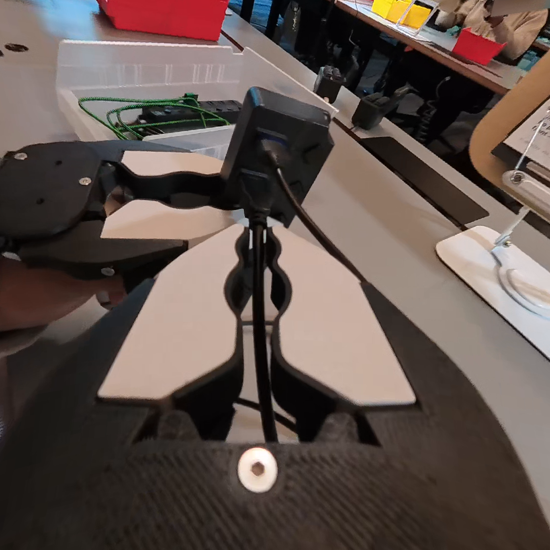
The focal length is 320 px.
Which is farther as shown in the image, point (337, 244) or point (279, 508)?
point (337, 244)

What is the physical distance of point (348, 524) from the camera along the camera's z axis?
49 millimetres

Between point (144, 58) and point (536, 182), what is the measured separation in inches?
19.14

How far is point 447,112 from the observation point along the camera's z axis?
1916 mm

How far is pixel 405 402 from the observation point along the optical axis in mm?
69

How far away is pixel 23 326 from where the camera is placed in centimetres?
18.7

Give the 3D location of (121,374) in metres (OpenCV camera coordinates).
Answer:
(-0.033, 0.021, 0.070)

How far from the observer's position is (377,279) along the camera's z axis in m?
0.39

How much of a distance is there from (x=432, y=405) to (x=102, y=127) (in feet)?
1.63

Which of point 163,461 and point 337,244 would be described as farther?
point 337,244

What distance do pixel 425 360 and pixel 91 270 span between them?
13.5 cm

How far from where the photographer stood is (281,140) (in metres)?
0.14

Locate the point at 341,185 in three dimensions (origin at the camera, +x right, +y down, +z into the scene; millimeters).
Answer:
(102, -143, 503)

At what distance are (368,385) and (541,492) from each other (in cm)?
33.2

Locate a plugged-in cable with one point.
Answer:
(260, 319)

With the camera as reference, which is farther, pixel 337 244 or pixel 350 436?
pixel 337 244

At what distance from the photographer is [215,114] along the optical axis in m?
0.48

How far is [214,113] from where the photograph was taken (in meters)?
0.48
